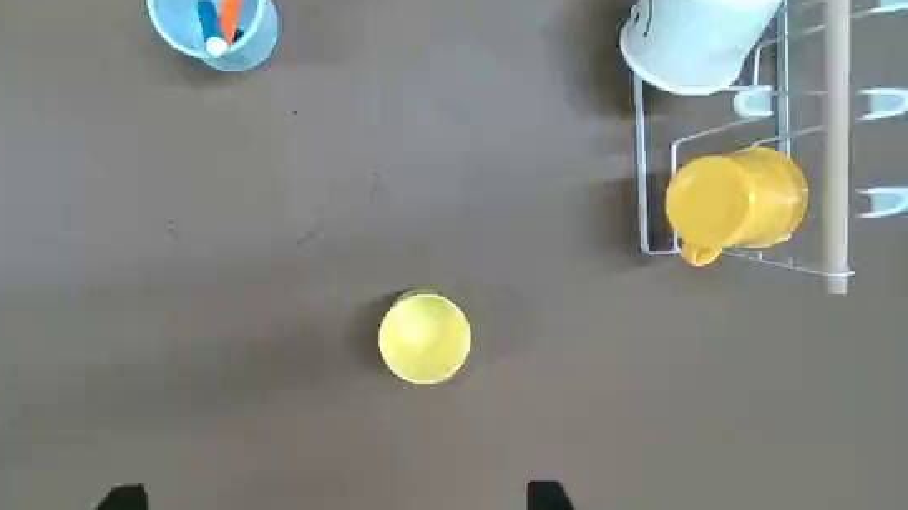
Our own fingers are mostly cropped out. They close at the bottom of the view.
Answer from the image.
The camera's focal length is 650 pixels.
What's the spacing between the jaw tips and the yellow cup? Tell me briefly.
Roughly 390 mm.
